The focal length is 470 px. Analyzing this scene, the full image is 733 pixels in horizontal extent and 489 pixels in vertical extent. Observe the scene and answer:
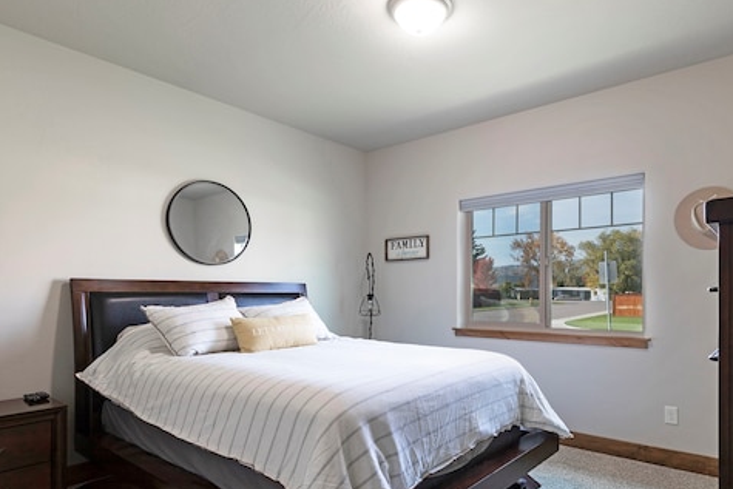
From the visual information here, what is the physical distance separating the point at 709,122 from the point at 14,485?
14.0 feet

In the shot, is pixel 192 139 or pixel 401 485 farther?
pixel 192 139

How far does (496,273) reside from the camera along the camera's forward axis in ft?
13.0

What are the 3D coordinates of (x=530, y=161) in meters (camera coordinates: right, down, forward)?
(1.29, -0.65, 3.66)

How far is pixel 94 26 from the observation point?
2716 millimetres

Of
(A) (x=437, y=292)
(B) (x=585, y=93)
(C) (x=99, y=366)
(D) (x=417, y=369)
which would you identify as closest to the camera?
(D) (x=417, y=369)

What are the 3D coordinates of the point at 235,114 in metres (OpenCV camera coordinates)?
(-1.02, -1.01, 3.83)

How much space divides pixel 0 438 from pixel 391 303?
3.02 metres

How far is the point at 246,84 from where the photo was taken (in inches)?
133

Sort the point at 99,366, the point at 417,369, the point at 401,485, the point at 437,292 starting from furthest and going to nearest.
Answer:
1. the point at 437,292
2. the point at 99,366
3. the point at 417,369
4. the point at 401,485

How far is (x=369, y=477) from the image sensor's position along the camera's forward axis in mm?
1528

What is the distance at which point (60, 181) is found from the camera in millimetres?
2914

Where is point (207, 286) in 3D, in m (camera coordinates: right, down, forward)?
(-1.12, 0.30, 3.43)

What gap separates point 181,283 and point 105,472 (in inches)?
47.3

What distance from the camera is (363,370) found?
2.10m

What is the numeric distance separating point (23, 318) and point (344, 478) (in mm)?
2236

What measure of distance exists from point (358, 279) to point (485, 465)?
2791 millimetres

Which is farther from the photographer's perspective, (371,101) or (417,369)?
(371,101)

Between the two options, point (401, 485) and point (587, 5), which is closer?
point (401, 485)

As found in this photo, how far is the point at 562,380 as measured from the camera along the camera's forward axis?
336 cm

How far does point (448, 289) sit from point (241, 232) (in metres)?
1.80

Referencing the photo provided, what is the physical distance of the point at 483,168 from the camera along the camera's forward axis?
3935 mm

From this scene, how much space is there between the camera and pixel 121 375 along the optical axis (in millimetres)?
2495
